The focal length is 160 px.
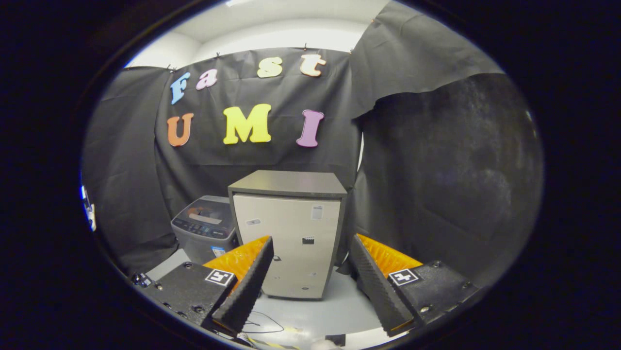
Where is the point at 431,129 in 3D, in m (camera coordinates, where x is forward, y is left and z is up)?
(0.412, -0.403, 0.204)

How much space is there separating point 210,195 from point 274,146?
0.689 m

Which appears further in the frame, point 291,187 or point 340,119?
point 340,119

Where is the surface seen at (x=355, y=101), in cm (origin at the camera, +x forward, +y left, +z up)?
(88.3, -26.6, 59.1)

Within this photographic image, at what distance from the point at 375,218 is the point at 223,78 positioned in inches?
61.87

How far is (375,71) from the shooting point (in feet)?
1.794

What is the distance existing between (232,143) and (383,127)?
3.232ft

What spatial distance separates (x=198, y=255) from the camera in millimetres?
564

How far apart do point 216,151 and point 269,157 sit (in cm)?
42.5

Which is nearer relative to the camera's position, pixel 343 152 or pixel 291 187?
pixel 291 187

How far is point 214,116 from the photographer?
3.039 ft

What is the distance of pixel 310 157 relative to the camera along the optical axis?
112.9cm

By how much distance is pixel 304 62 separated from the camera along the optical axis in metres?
0.869

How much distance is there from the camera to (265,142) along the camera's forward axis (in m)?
1.044

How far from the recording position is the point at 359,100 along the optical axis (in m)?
0.827

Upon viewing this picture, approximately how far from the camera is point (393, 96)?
22.79 inches

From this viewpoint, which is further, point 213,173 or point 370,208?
point 213,173

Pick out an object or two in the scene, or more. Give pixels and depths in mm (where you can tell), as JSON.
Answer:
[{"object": "taller grey cabinet", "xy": [289, 233], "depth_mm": 474}, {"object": "pale floor", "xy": [335, 306]}]
